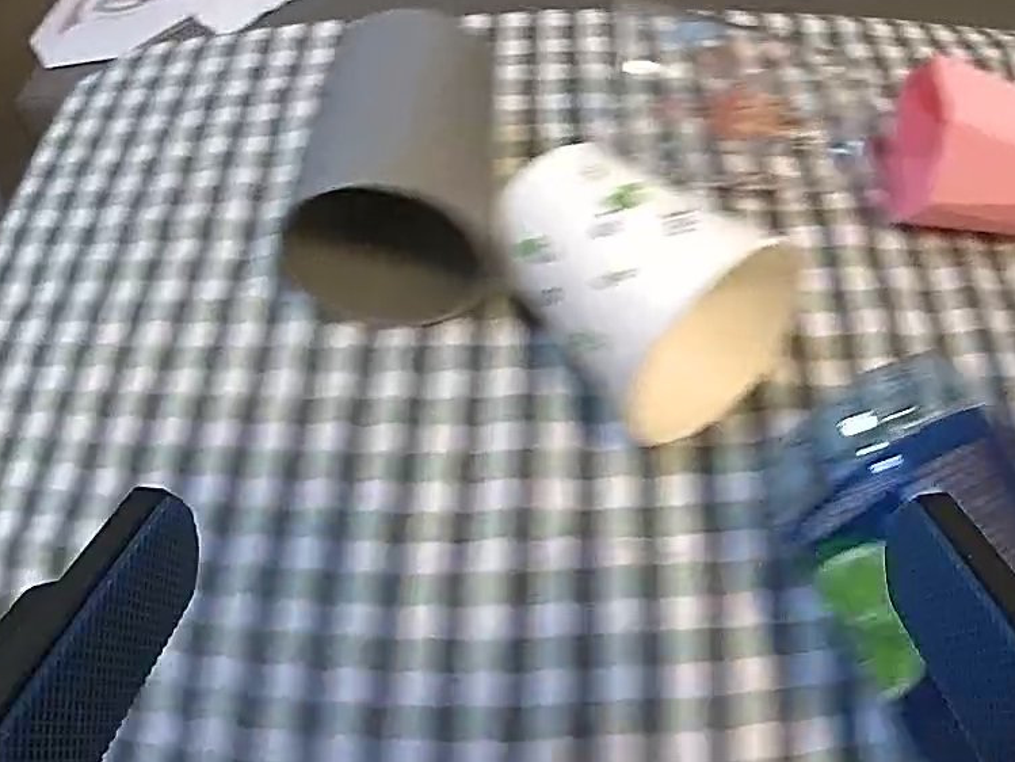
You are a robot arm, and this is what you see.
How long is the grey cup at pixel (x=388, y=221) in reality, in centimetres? Around 11.4cm long.
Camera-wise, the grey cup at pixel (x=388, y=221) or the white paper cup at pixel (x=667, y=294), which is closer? Closer: the white paper cup
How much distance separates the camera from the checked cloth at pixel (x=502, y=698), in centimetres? The checked cloth at pixel (x=502, y=698) sits about 20.8cm away.
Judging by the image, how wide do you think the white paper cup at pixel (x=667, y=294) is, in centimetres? Something like 6.0cm.
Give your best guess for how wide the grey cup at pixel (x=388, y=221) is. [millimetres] I'd say 60mm.
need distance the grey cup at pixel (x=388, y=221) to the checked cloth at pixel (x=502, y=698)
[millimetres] 177mm or so.
